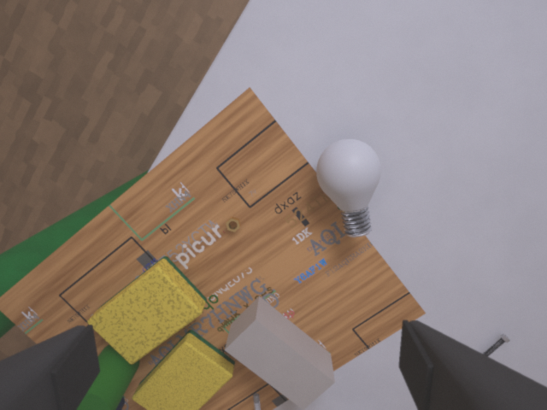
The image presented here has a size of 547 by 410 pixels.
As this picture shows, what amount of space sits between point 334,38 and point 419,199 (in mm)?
173

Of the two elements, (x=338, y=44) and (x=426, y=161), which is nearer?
(x=338, y=44)

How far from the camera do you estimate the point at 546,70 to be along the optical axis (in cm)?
35.2

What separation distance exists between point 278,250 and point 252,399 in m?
0.190

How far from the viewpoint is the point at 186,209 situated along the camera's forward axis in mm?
401

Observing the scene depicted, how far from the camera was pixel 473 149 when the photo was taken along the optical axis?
1.226ft

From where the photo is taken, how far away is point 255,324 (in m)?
0.383

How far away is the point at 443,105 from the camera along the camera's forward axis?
1.193 ft

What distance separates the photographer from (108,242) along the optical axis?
1.358 ft

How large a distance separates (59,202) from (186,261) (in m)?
0.973

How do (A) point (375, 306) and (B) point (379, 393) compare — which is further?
(B) point (379, 393)

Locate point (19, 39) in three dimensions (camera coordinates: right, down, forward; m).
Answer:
(-0.690, -0.449, 1.084)

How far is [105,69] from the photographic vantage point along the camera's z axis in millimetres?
1097

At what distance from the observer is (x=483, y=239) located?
15.68 inches

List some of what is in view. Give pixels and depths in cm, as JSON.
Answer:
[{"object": "sponge", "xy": [149, 310], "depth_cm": 40.1}, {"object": "bolt", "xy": [497, 344], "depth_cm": 42.5}, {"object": "nut", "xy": [231, 227], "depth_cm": 40.1}, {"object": "bulb", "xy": [350, 182], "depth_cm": 32.9}, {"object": "cylinder", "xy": [109, 381], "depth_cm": 39.6}, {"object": "block", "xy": [280, 354], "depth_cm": 39.1}]

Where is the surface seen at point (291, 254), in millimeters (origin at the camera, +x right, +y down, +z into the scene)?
(18, 52, 410)

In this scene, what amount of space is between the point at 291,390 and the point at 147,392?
160 mm
